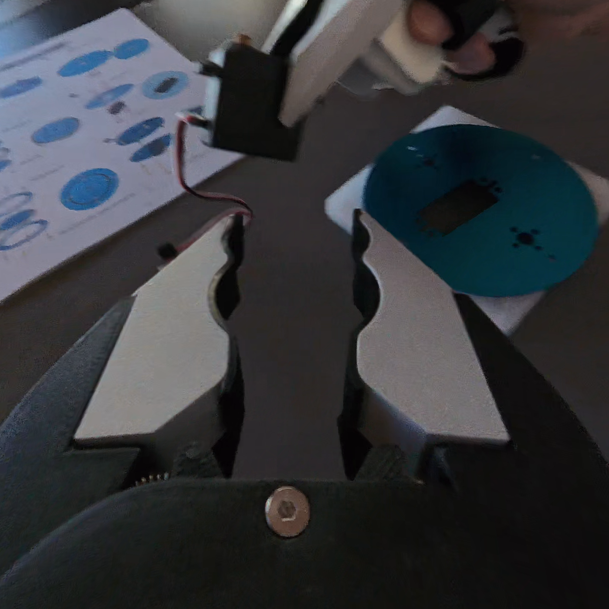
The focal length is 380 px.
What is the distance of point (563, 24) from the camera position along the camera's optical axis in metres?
0.17

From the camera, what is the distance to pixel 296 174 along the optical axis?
239 mm

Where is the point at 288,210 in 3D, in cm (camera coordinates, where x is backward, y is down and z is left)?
(-22.6, -6.1, 1.0)

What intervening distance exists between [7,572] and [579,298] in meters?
0.22

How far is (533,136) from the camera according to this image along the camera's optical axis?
0.23 metres

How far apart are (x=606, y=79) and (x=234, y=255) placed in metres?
0.31

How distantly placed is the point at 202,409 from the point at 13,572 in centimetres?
3.0

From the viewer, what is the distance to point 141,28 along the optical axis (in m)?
0.34

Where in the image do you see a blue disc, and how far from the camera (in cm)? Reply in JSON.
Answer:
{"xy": [482, 209], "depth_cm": 19.8}

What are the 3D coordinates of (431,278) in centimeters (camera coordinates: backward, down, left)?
(-9.9, -0.8, -3.3)

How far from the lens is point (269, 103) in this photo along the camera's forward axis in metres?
0.14

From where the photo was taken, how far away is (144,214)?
23.5cm

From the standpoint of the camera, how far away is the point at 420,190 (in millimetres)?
207

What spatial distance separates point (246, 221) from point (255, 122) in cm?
8.7

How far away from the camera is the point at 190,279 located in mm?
98
